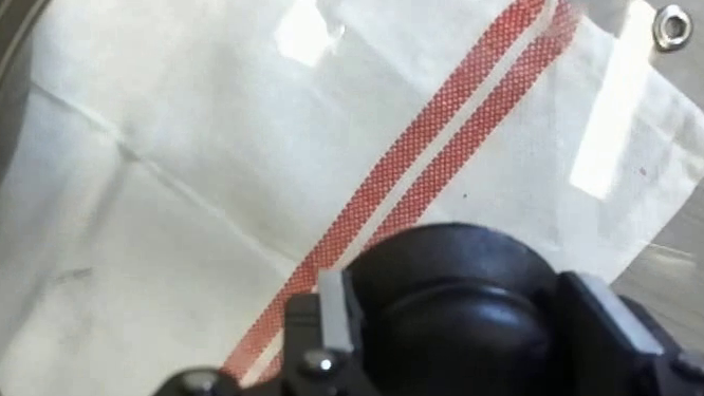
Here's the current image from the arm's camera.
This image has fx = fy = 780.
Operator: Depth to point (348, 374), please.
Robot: approx. 12.1 cm
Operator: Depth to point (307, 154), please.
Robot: approx. 26.8 cm
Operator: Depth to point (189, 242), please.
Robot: approx. 27.8 cm
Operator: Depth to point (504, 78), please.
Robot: approx. 26.0 cm
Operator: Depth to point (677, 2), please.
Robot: approx. 24.9 cm
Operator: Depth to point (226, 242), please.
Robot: approx. 27.7 cm
